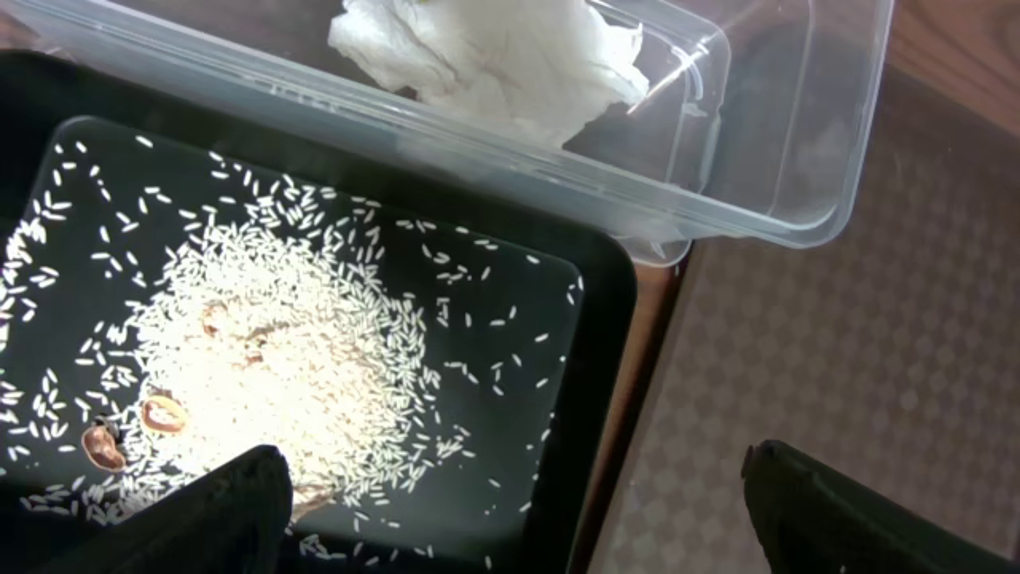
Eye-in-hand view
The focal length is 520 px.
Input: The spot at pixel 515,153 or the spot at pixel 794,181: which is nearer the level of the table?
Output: The spot at pixel 794,181
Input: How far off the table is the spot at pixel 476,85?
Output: About 26 millimetres
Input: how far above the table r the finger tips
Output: About 161 millimetres
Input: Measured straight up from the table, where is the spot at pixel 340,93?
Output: About 103 millimetres
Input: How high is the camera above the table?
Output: About 255 millimetres
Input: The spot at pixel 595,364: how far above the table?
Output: About 16 millimetres
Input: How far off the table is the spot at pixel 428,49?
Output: About 27 millimetres
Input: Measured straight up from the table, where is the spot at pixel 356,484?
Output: About 0 millimetres
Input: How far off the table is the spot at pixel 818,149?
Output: About 90 millimetres
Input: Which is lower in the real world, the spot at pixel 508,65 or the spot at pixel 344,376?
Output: The spot at pixel 344,376
